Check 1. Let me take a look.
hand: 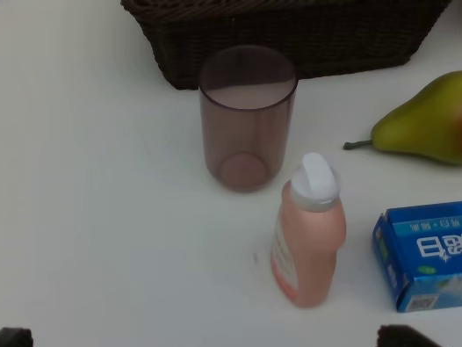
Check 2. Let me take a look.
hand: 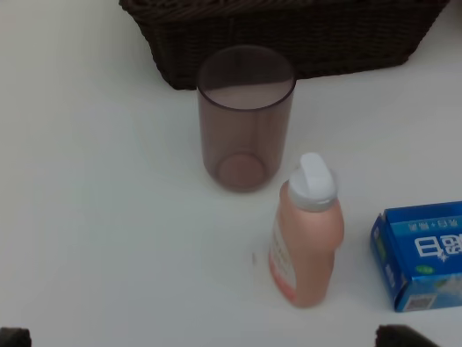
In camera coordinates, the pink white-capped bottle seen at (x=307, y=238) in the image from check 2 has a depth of 31.9 centimeters.
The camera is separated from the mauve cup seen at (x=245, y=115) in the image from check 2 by 36.3 centimeters.
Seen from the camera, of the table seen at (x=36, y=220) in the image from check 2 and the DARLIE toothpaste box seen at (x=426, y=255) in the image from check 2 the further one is the table.
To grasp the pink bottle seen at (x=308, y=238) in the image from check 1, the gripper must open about 3.6 centimeters.
